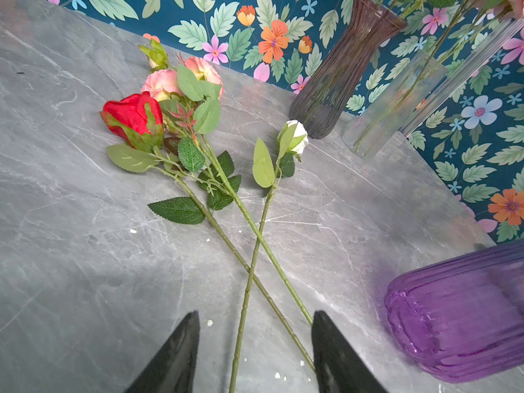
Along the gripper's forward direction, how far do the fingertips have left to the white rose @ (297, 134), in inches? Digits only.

11.7

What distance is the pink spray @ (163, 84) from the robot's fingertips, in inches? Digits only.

10.9

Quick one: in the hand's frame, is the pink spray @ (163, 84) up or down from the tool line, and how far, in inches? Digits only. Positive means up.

3.4

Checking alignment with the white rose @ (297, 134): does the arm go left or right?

right

